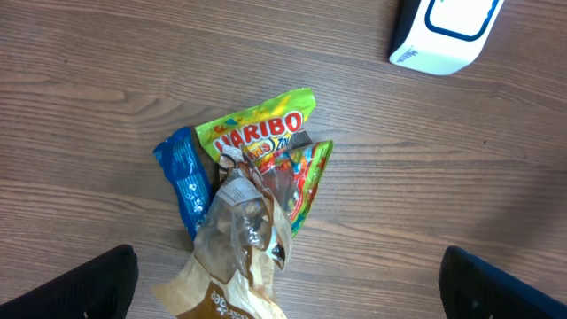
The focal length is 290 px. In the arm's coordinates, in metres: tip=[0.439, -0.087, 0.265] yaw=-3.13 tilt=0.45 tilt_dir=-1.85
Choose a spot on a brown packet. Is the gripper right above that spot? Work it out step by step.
Brown packet: pixel (241, 245)
Going straight down, the gripper lands at: (256, 188)
Offset right in the image ≈ -0.015 m
Offset up in the image ≈ -0.048 m
Image right, in the arm's axes = (cos(yaw), sin(yaw)) = (cos(-3.13), sin(-3.13)) = (-1.000, -0.012)
Image up, in the arm's axes = (-sin(yaw), cos(yaw)) = (0.012, -1.000)
Move = offset right × image right + offset up × image up = -0.015 × (-1.000, -0.012) + (-0.048) × (0.012, -1.000) = (0.014, 0.048) m
Target = tip + move = (0.439, -0.087) + (0.014, 0.048) = (0.453, -0.039) m
Length of the move = √(0.014² + 0.048²) = 0.050 m
Lined up (within 0.02 m)? 0.050 ≥ 0.02, so no
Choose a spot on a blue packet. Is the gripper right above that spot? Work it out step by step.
Blue packet: pixel (174, 151)
Going straight down, the gripper lands at: (256, 188)
Offset right in the image ≈ -0.086 m
Offset up in the image ≈ 0.035 m
Image right, in the arm's axes = (cos(yaw), sin(yaw)) = (cos(-3.13), sin(-3.13)) = (-1.000, -0.012)
Image up, in the arm's axes = (-sin(yaw), cos(yaw)) = (0.012, -1.000)
Move = offset right × image right + offset up × image up = -0.086 × (-1.000, -0.012) + 0.035 × (0.012, -1.000) = (0.086, -0.034) m
Target = tip + move = (0.439, -0.087) + (0.086, -0.034) = (0.525, -0.121) m
Length of the move = √(0.086² + (-0.034)²) = 0.092 m
Lined up (within 0.02 m)? 0.092 ≥ 0.02, so no
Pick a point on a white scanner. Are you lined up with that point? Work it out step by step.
White scanner: pixel (444, 27)
Going straight down, the gripper lands at: (256, 188)
Offset right in the image ≈ 0.203 m
Offset up in the image ≈ 0.175 m
Image right, in the arm's axes = (cos(yaw), sin(yaw)) = (cos(-3.13), sin(-3.13)) = (-1.000, -0.012)
Image up, in the arm's axes = (-sin(yaw), cos(yaw)) = (0.012, -1.000)
Move = offset right × image right + offset up × image up = 0.203 × (-1.000, -0.012) + 0.175 × (0.012, -1.000) = (-0.201, -0.177) m
Target = tip + move = (0.439, -0.087) + (-0.201, -0.177) = (0.238, -0.264) m
Length of the move = √((-0.201)² + (-0.177)²) = 0.268 m
Lined up (within 0.02 m)? 0.268 ≥ 0.02, so no
